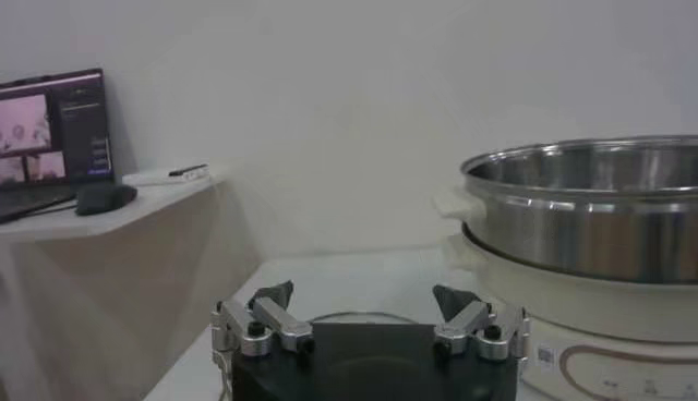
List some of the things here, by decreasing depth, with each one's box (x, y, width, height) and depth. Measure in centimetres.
black laptop: [0, 69, 113, 153], 79.9 cm
white router box: [122, 166, 87, 20], 72.6 cm
black computer mouse: [75, 183, 62, 33], 53.5 cm
white electric cooker: [445, 235, 253, 166], 31.1 cm
stainless steel steamer pot: [450, 135, 248, 149], 27.3 cm

